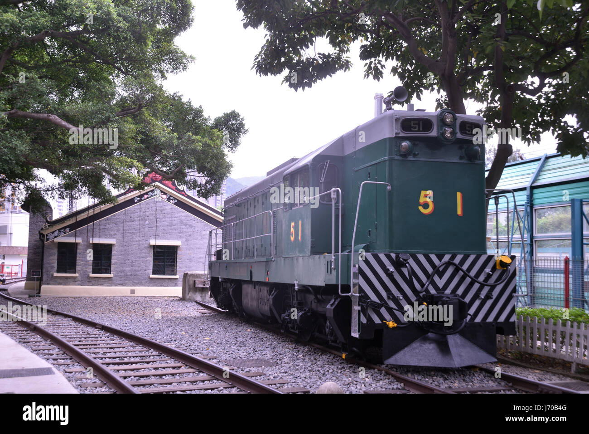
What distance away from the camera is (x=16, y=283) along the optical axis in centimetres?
3572

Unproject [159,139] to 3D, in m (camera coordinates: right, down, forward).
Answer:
(-5.13, -2.92, 18.98)

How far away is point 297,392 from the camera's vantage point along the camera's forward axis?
5.67m

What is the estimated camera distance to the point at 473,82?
1084 centimetres

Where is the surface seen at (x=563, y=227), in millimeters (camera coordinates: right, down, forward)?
(8238, 319, 15336)

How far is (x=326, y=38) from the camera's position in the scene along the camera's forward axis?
11773mm

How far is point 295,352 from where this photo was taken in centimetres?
846

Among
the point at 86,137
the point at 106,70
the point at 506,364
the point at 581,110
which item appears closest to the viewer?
the point at 506,364

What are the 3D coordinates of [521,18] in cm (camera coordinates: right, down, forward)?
(433, -377, 954)

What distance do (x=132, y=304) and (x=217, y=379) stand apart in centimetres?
1417

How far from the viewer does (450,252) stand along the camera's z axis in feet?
23.4

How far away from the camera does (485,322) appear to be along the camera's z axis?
6.86 meters

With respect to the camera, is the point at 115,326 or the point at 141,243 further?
the point at 141,243

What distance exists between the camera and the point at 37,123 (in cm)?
1714

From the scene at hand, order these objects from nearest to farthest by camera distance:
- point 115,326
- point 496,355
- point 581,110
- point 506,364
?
1. point 496,355
2. point 506,364
3. point 581,110
4. point 115,326

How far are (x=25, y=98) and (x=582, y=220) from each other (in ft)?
54.5

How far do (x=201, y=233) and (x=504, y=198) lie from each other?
50.7 feet

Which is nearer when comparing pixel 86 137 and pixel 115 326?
pixel 115 326

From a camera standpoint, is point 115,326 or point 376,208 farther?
point 115,326

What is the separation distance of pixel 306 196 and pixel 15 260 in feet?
223

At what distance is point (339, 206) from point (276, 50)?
4.96m

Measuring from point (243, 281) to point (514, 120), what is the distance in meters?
7.32

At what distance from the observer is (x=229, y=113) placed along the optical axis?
75.7 ft
